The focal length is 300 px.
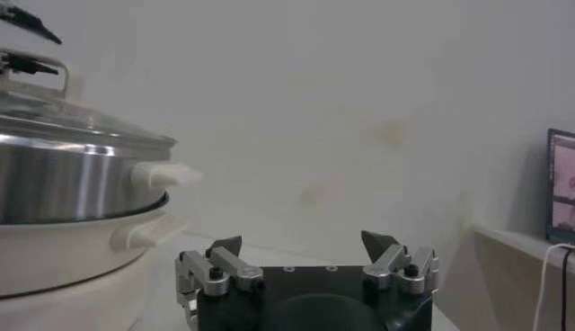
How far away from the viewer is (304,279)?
15.8 centimetres

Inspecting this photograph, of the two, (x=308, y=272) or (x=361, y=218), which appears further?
(x=361, y=218)

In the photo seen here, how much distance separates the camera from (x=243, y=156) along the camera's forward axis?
2.247 feet

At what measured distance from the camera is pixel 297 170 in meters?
0.69

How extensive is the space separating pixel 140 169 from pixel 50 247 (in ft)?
0.30

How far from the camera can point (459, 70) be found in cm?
68.9

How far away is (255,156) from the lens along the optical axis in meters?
0.68

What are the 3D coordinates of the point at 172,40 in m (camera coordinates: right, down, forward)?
(-0.266, -0.298, 0.669)

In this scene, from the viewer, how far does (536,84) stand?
702 mm

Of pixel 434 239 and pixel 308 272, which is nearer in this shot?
pixel 308 272

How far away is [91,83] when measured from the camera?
660 millimetres

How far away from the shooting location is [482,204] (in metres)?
0.72

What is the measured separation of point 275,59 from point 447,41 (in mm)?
404

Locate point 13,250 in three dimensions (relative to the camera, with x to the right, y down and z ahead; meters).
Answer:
(-0.200, 0.057, 0.212)

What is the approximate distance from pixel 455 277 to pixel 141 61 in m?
0.91

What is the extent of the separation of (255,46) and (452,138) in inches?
20.02

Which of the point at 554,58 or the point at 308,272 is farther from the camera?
the point at 554,58
